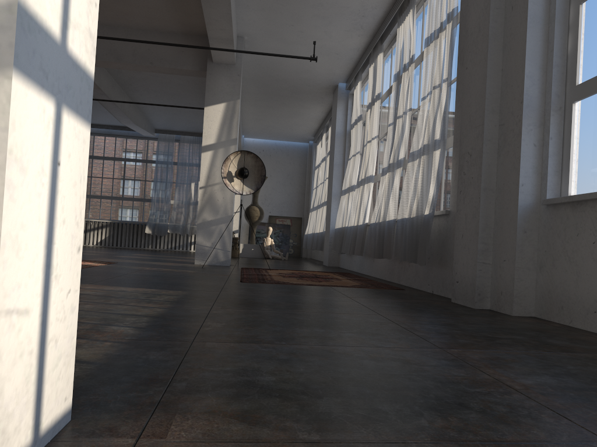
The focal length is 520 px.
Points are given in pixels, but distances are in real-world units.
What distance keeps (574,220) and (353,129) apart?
7405 millimetres

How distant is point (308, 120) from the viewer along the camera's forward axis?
47.9 ft

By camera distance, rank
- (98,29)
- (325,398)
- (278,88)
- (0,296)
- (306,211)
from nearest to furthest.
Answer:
(0,296), (325,398), (98,29), (278,88), (306,211)

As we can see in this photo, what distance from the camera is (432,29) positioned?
5961 millimetres

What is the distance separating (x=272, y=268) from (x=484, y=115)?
5.50 m

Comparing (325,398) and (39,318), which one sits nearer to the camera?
(39,318)

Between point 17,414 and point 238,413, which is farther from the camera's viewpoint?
point 238,413

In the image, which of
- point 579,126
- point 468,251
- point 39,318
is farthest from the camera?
point 468,251

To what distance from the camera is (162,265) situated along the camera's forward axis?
26.1ft

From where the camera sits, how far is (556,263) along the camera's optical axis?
3598 millimetres

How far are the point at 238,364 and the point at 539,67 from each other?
10.8 feet

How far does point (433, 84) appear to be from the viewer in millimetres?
5638

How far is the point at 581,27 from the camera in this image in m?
3.68

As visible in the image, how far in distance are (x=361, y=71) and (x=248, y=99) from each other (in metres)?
3.90

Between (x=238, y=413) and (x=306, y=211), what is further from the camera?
(x=306, y=211)

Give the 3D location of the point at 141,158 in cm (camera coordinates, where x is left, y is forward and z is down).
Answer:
(596, 1724, -257)

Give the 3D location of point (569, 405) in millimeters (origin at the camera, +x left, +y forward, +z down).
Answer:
(-746, 1548, 512)

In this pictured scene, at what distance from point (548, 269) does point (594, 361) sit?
5.02 feet

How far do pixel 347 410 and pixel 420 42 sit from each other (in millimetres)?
6300

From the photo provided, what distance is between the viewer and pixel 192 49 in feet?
29.4

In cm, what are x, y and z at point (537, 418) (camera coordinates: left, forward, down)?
(-59, 141, 50)

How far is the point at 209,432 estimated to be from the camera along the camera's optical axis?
3.83 feet

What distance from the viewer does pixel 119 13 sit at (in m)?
8.24
